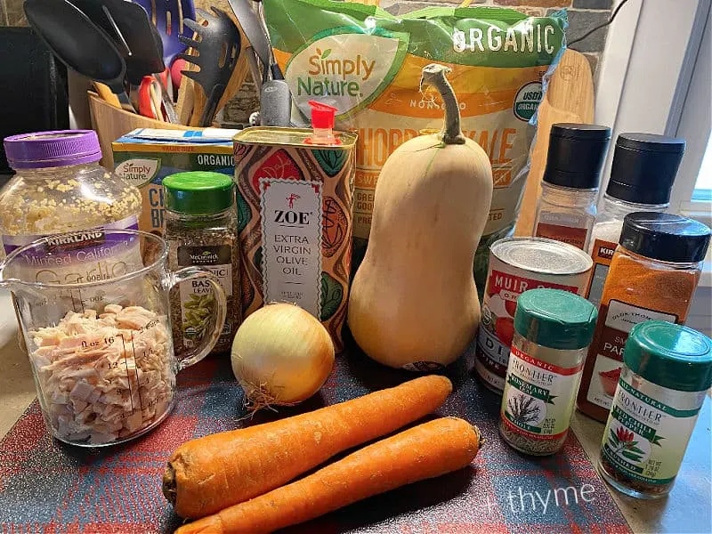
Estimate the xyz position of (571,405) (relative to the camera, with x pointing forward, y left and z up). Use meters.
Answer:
(0.52, -0.21, -0.14)

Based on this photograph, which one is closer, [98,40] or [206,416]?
[206,416]

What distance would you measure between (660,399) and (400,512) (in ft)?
0.81

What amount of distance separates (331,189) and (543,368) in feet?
0.97

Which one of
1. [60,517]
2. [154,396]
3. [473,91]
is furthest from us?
[473,91]

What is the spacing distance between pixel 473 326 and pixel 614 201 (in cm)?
22

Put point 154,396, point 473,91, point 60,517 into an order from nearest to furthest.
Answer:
point 60,517 → point 154,396 → point 473,91

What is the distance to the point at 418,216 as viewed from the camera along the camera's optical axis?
59 centimetres

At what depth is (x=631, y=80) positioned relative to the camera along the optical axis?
1.02 m

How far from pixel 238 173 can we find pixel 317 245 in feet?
0.40

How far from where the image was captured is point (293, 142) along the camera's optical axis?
0.61 meters

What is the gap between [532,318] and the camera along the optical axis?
0.49 metres

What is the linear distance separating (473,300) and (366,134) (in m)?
0.26

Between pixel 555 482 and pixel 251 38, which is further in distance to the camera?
pixel 251 38

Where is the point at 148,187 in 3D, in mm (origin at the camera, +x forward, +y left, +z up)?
(694, 270, 104)

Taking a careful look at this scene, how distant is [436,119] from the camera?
2.27 ft

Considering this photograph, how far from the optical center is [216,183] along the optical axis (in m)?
0.60

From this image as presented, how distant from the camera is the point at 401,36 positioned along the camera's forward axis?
2.20 feet

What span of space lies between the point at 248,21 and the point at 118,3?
0.58 feet

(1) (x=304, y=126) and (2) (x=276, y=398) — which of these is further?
(1) (x=304, y=126)

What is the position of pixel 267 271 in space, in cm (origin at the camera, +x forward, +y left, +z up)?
(65, 11, 0)

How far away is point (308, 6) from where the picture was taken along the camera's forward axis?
67 centimetres

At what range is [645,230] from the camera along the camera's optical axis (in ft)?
1.68
